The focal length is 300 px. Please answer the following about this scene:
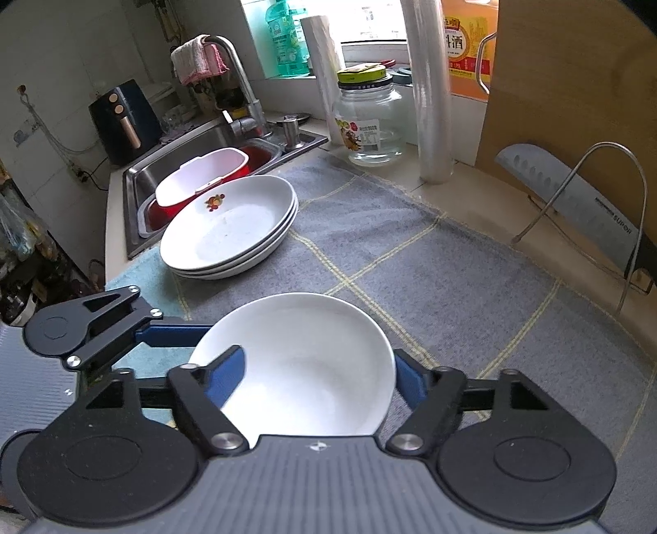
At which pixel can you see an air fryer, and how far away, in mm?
(123, 121), 803 mm

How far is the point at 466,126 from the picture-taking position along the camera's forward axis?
1.188 feet

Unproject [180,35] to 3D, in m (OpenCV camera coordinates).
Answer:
(-0.614, -1.098, 0.934)

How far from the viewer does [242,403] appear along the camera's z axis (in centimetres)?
15.2

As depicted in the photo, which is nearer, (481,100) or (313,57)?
(481,100)

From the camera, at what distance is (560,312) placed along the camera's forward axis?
0.719 ft

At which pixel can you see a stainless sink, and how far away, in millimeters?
[152,175], 885 millimeters

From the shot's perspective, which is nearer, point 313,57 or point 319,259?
point 319,259

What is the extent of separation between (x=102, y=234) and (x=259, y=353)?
202.1cm

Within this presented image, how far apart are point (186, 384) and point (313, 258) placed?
0.26 m

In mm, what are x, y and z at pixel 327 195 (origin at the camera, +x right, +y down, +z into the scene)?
(13, -120, 415)

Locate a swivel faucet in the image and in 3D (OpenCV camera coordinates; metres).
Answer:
[257, 115], at (-0.142, -0.390, 0.635)

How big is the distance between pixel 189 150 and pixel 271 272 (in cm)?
84.7

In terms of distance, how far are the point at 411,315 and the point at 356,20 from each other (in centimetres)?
69.4

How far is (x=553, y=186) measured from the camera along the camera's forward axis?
0.22m

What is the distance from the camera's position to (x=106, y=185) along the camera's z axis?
1.47 meters

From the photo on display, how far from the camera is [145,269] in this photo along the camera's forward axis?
1.324 ft

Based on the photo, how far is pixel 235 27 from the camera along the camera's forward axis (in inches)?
25.08

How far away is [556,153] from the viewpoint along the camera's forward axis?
209mm
